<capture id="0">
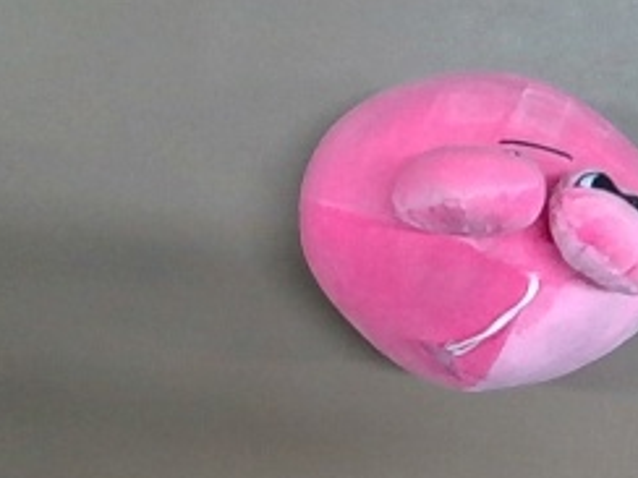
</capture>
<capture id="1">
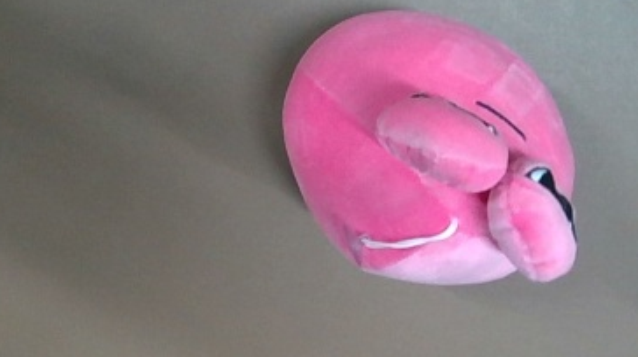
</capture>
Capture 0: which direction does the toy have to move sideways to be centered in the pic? Left.
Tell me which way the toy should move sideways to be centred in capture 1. Left.
